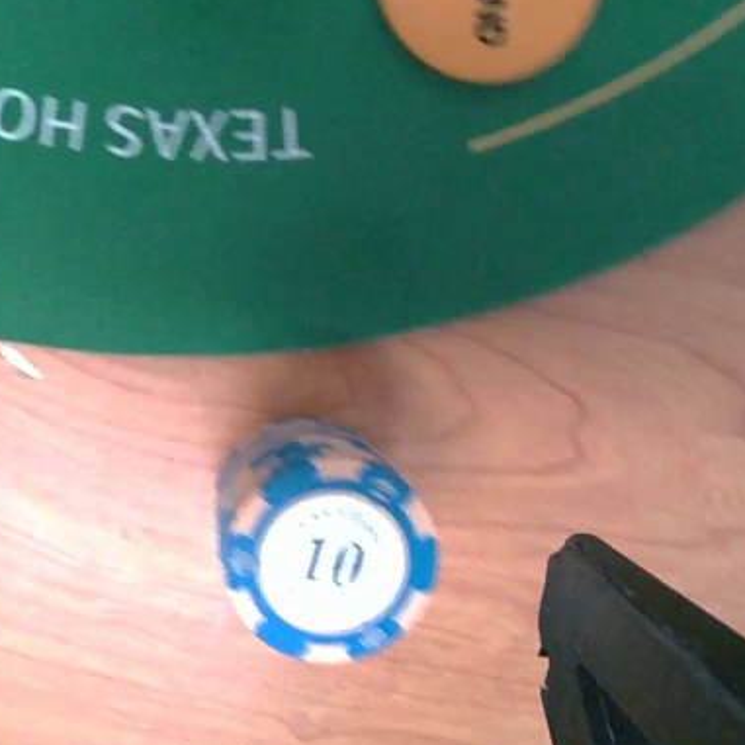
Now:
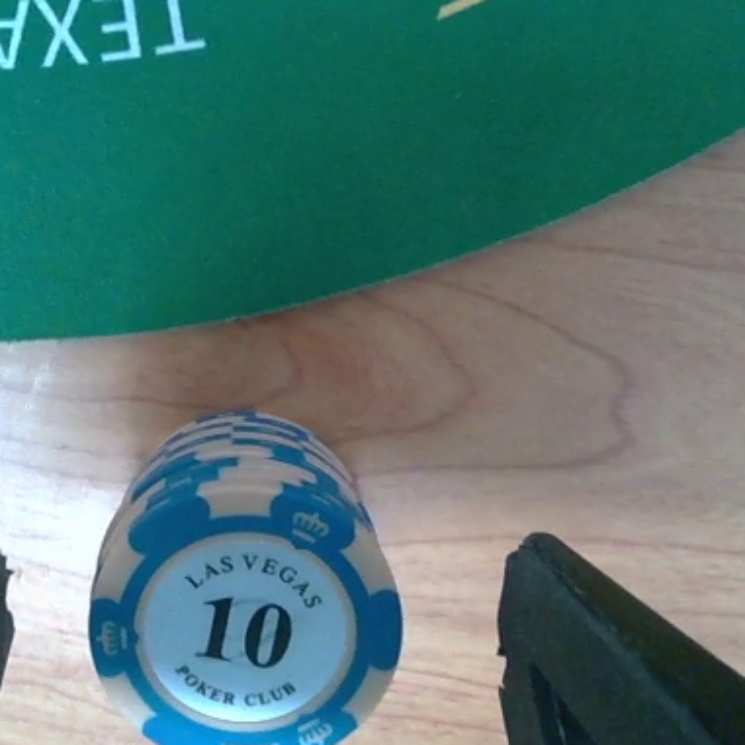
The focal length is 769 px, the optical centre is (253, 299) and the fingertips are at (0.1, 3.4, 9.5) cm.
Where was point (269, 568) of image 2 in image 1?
[354, 518]
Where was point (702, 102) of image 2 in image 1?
[640, 220]
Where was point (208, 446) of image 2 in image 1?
[302, 435]
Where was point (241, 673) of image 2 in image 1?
[327, 591]
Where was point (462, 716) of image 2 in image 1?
[451, 662]
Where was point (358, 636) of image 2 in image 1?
[411, 568]
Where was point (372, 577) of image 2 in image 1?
[422, 528]
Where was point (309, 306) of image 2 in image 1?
[366, 343]
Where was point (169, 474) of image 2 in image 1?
[276, 451]
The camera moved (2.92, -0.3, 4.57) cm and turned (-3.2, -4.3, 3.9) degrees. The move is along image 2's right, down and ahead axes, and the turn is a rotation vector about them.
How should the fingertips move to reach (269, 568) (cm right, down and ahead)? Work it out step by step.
Match in image 1: (354, 518)
Lens distortion: small
Corrected for the turn = (354, 518) rotated by (3.2, 4.3, -3.9) degrees = (425, 466)
Parallax in x = 425 - 269 = 156 px
Pixels from centre = 425 - 253 = 172 px
Depth = (focal length * move right - pixels from centre * move ahead) / parallax = (769 * 2.92 - 172 * 4.57) / 156 = (2245.48 - 786.04) / 156 = 1459.44 / 156 = 9.4 cm
Right of the camera = (x - centre x) * depth / focal length = (269 - 253) * 9.4 / 769 = 0.2 cm
Down from the camera = (y - centre y) * depth / focal length = (568 - 299) * 9.4 / 769 = 3.3 cm
Offset = (right, down, depth) - fingertips = (0.2, 3.3, 9.4) - (0.1, 3.4, 9.5) = (0.1, -0.1, -0.1) cm
If I closed now, would that point be between the fingertips? yes
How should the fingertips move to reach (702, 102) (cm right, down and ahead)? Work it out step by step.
Match in image 1: (640, 220)
Lens distortion: small
Corrected for the turn = (640, 220) rotated by (3.2, 4.3, -3.9) degrees = (711, 142)
Parallax in y = 142 - 102 = 40 px
Pixels from centre = 142 - 299 = -157 px
Depth = (focal length * move down - pixels from centre * move ahead) / parallax = (769 * (-0.3) - (-157) * 4.57) / 40 = (-230.7 - (-717.49)) / 40 = 486.79 / 40 = 12.2 cm
Right of the camera = (x - centre x) * depth / focal length = (702 - 253) * 12.2 / 769 = 7.1 cm
Down from the camera = (y - centre y) * depth / focal length = (102 - 299) * 12.2 / 769 = -3.1 cm
Offset = (right, down, depth) - fingertips = (7.1, -3.1, 12.2) - (0.1, 3.4, 9.5) = (7.0, -6.5, 2.7) cm
If I closed now, would that point be between the fingertips? no
